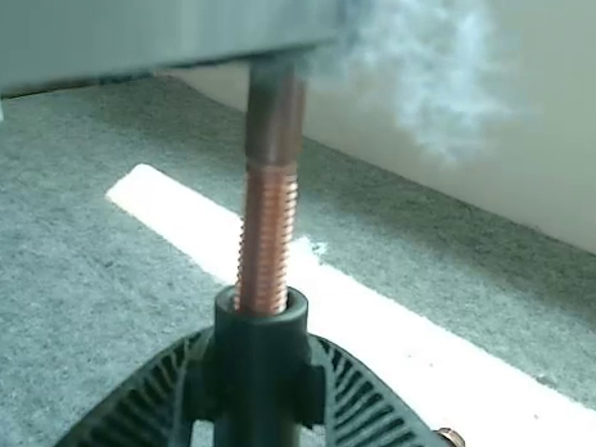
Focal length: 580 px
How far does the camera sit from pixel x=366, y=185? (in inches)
21.1
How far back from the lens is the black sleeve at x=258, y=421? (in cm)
11.6
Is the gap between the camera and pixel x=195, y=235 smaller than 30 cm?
No
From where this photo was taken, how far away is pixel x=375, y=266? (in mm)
414
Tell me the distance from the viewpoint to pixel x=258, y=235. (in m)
0.108
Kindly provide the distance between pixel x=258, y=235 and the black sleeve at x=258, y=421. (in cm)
3.8
